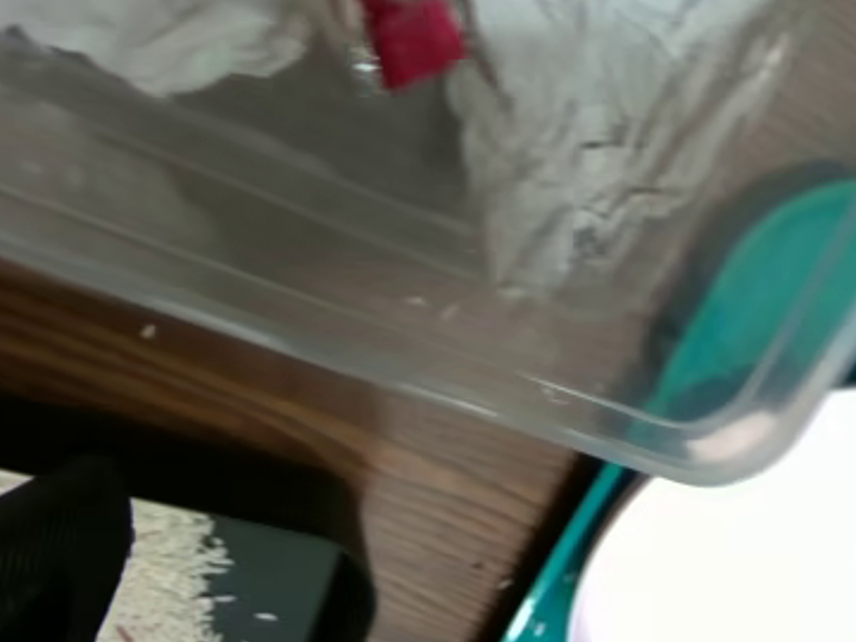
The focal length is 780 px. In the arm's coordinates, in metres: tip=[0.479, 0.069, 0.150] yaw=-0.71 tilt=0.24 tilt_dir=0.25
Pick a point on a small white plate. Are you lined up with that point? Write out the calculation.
Small white plate: at (721, 564)
Going straight down, the gripper lands at: (431, 206)
Offset right in the image ≈ 0.105 m
Offset up in the image ≈ -0.139 m
Image right, in the arm's axes = (cos(yaw), sin(yaw)) = (cos(-0.71), sin(-0.71)) = (0.758, -0.652)
Image up, in the arm's axes = (-sin(yaw), cos(yaw)) = (0.652, 0.758)
Move = offset right * image right + offset up * image up = 0.105 * (0.758, -0.652) + (-0.139) * (0.652, 0.758) = (-0.011, -0.174) m
Goal = tip + move = (0.479, 0.069) + (-0.011, -0.174) = (0.468, -0.105) m
Length of the move = sqrt((-0.011)^2 + (-0.174)^2) = 0.174 m
Lined up (within 0.02 m)? 0.174 >= 0.02, so no
